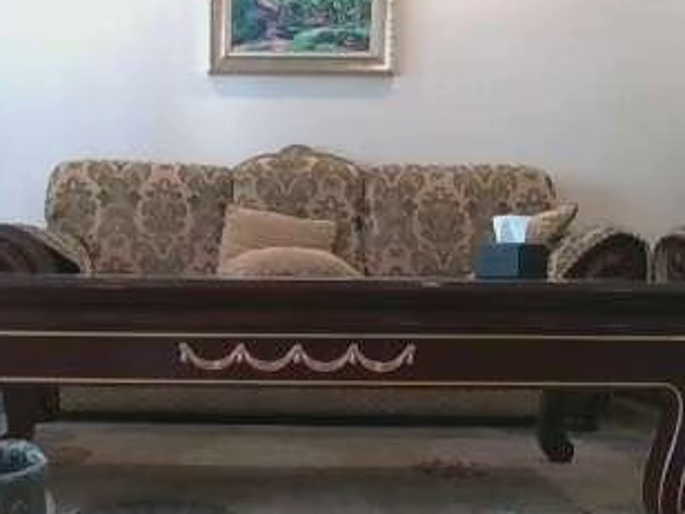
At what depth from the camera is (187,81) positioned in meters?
3.833

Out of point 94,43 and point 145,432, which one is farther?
point 94,43

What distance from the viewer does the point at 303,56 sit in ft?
12.707

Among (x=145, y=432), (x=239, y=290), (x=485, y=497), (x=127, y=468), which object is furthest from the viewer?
(x=145, y=432)

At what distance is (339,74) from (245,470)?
212.3cm

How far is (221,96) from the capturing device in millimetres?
3846

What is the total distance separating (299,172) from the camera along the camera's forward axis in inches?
142.10

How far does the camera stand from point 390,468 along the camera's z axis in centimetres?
232.8

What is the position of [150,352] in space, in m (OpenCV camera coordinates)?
(-0.377, 0.187, 1.673)

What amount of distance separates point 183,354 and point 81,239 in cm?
192.4

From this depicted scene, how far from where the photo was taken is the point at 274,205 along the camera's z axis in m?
3.554

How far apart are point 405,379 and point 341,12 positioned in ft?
8.270

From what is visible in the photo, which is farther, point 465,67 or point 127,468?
point 465,67

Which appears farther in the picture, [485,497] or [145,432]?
[145,432]

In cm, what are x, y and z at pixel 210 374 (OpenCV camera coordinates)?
(-26.0, 23.1, 168.1)

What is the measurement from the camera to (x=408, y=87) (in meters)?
3.914

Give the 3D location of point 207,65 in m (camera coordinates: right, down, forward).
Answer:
(-0.592, -0.830, 3.834)

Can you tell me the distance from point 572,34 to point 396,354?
2.678 meters

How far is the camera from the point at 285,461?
238.0 centimetres

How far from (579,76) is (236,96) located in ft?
4.883

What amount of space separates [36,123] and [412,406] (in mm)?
2116

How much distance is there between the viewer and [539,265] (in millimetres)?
2094

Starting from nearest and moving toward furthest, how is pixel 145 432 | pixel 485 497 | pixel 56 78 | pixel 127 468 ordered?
pixel 485 497, pixel 127 468, pixel 145 432, pixel 56 78
